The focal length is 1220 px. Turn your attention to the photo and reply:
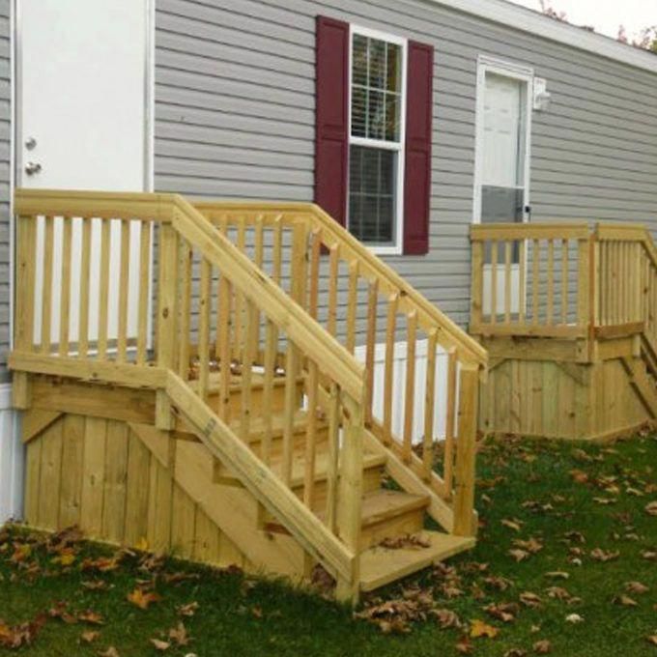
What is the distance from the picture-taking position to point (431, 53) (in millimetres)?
9461

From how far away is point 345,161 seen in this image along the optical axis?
28.1ft

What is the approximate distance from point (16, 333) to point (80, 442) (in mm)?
659

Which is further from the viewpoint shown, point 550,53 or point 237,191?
point 550,53

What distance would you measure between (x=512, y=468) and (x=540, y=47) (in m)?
4.61

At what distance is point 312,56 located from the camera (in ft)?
27.3

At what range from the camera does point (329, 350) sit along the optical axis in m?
5.00

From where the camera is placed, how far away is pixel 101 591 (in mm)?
5156

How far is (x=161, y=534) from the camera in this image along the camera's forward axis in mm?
5648

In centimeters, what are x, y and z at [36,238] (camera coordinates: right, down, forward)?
(-146, -45, 609)

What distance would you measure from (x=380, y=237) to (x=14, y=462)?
378cm

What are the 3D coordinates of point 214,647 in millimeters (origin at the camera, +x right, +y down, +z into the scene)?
(-422, 1187, 4547)

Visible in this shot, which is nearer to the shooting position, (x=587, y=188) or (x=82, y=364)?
(x=82, y=364)

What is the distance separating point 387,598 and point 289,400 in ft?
3.07

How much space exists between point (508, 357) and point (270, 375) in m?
4.56

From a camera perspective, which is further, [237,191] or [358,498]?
[237,191]

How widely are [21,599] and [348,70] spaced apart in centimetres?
481

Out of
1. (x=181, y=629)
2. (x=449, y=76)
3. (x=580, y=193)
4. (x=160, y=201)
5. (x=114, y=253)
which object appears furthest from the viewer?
(x=580, y=193)

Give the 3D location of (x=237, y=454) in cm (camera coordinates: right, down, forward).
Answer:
(-39, 55, 529)

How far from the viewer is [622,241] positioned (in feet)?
31.4

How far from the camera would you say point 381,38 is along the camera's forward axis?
8.98 m

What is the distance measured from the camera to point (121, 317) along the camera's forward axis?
226 inches

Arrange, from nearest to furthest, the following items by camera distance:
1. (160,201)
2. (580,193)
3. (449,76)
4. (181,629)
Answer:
(181,629)
(160,201)
(449,76)
(580,193)
